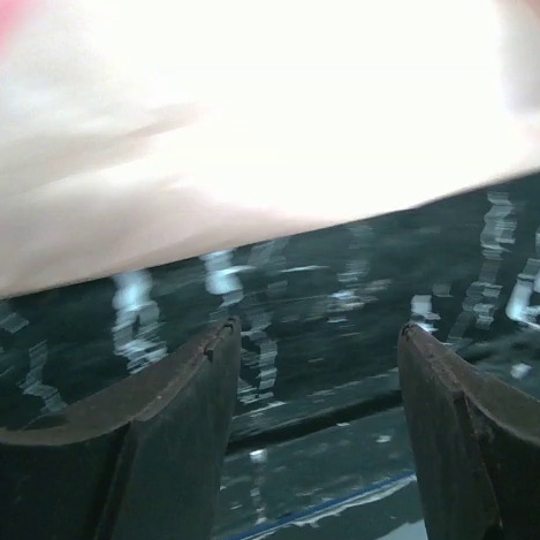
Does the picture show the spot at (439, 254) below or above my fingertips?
above
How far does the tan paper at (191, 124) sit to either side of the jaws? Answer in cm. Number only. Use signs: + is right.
-4.0
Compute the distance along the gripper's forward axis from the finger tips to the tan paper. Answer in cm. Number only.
5.8
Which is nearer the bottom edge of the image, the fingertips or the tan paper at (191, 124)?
the fingertips
